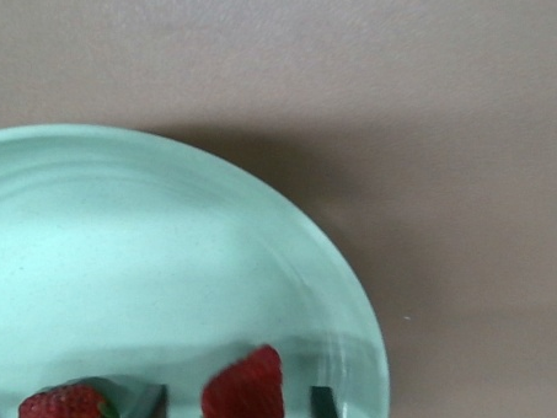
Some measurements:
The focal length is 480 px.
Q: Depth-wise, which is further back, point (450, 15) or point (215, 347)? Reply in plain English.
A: Looks like point (215, 347).
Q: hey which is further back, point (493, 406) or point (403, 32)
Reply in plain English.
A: Point (493, 406), by depth.
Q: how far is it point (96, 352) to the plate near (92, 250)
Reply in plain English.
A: About 42 millimeters.
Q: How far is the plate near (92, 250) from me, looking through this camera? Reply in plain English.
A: About 163 millimeters.
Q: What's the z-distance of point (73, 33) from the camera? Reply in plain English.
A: It's about 148 millimeters away.
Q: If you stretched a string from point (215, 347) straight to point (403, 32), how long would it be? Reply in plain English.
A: ~126 millimeters
